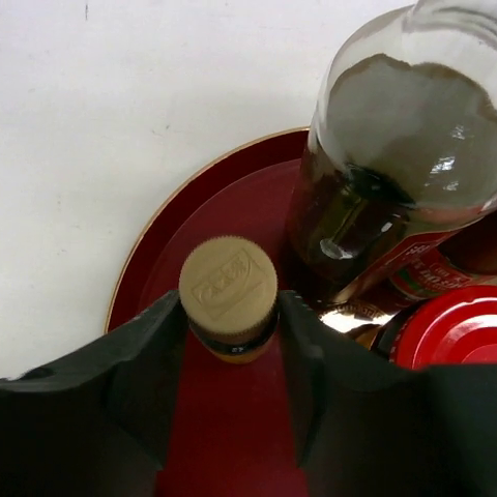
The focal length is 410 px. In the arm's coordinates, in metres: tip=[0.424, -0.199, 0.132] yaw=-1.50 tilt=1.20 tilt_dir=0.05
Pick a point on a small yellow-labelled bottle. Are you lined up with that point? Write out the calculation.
Small yellow-labelled bottle: at (228, 280)
Going straight down, the gripper lands at: (231, 299)
Gap right in the picture ≈ -0.001 m
Gap up in the picture ≈ -0.002 m
Picture right, in the arm's axes = (cos(yaw), sin(yaw)) = (cos(-1.50), sin(-1.50)) = (0.071, -0.997)
Picture up, in the arm's axes = (-sin(yaw), cos(yaw)) = (0.997, 0.071)
Move = gap right × picture right + gap up × picture up = -0.001 × (0.071, -0.997) + (-0.002) × (0.997, 0.071) = (-0.002, 0.001) m
New position = tip + move = (0.424, -0.199) + (-0.002, 0.001) = (0.422, -0.198) m
Distance to move = √((-0.002)² + 0.001²) = 0.002 m
Lined up (within 0.02 m)? 0.002 < 0.02, so yes
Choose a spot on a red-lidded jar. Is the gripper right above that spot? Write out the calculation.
Red-lidded jar: at (485, 326)
Going straight down, the gripper lands at: (231, 299)
Gap right in the picture ≈ 0.080 m
Gap up in the picture ≈ -0.013 m
Picture right, in the arm's axes = (cos(yaw), sin(yaw)) = (cos(-1.50), sin(-1.50)) = (0.071, -0.997)
Picture up, in the arm's axes = (-sin(yaw), cos(yaw)) = (0.997, 0.071)
Move = gap right × picture right + gap up × picture up = 0.080 × (0.071, -0.997) + (-0.013) × (0.997, 0.071) = (-0.007, -0.081) m
New position = tip + move = (0.424, -0.199) + (-0.007, -0.081) = (0.417, -0.280) m
Distance to move = √((-0.007)² + (-0.081)²) = 0.081 m
Lined up (within 0.02 m)? 0.081 ≥ 0.02, so no
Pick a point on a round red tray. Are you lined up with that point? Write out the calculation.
Round red tray: at (161, 236)
Going straight down, the gripper lands at: (231, 299)
Gap right in the picture ≈ -0.045 m
Gap up in the picture ≈ 0.064 m
Picture right, in the arm's axes = (cos(yaw), sin(yaw)) = (cos(-1.50), sin(-1.50)) = (0.071, -0.997)
Picture up, in the arm's axes = (-sin(yaw), cos(yaw)) = (0.997, 0.071)
Move = gap right × picture right + gap up × picture up = -0.045 × (0.071, -0.997) + 0.064 × (0.997, 0.071) = (0.061, 0.049) m
New position = tip + move = (0.424, -0.199) + (0.061, 0.049) = (0.485, -0.150) m
Distance to move = √(0.061² + 0.049²) = 0.078 m
Lined up (within 0.02 m)? 0.078 ≥ 0.02, so no
